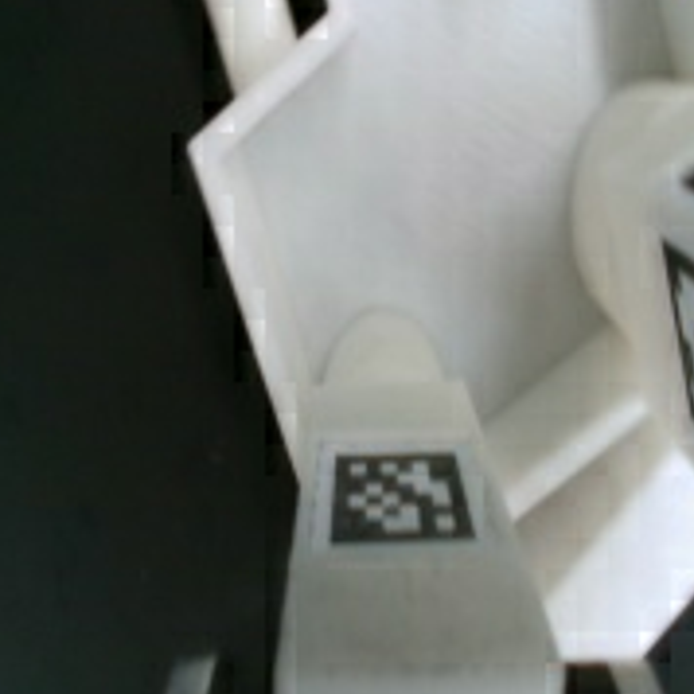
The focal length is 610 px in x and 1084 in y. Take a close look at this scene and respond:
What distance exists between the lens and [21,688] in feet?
0.561

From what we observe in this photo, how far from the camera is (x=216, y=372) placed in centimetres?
15.6

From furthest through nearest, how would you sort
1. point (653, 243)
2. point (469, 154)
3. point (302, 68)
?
point (469, 154)
point (302, 68)
point (653, 243)

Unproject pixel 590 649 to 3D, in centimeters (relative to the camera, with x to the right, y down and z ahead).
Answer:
(5.4, 3.8, 13.4)

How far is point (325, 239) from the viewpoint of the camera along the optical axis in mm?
148

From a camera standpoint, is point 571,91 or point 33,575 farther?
point 33,575

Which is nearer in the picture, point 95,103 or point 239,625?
point 95,103

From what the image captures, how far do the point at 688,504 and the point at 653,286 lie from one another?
0.126 ft

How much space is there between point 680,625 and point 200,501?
13.1 cm

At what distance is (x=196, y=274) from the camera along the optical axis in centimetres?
15.2

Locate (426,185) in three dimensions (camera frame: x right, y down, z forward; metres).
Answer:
(0.019, -0.022, 0.145)

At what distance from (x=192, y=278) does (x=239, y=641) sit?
0.057 metres

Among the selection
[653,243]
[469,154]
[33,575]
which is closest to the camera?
[653,243]

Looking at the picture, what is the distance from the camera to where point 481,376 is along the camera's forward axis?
0.152m

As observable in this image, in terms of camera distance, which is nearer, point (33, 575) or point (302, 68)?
point (302, 68)

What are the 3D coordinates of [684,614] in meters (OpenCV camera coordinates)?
(0.092, 0.041, 0.165)

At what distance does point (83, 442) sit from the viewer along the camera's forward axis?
0.160 metres

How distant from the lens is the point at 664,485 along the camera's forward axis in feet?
0.423

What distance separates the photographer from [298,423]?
0.130 metres

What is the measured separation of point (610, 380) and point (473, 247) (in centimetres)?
3.5

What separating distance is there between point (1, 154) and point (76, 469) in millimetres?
46

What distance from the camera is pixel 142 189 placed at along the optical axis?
5.88 inches

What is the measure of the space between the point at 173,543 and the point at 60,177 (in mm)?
58
